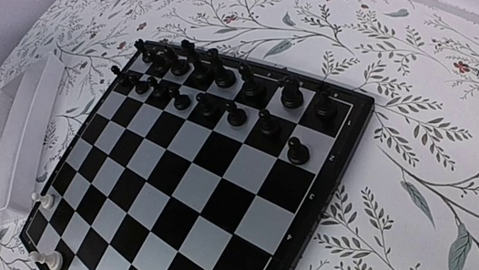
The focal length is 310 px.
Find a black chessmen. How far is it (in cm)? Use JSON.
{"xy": [299, 155], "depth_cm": 21.6}
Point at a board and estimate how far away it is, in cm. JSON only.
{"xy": [183, 214], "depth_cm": 23.0}
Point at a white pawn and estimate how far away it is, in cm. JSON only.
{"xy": [54, 260], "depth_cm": 23.9}
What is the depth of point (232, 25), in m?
0.329
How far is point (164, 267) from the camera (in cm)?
21.8
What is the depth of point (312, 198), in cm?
20.9
